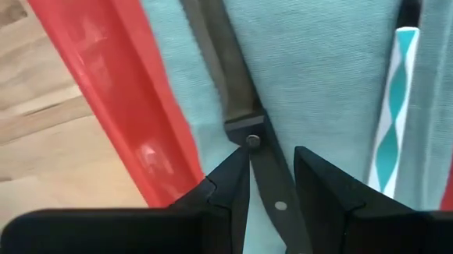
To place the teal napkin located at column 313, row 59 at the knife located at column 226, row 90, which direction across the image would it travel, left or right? left
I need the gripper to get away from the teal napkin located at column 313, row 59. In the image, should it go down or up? down
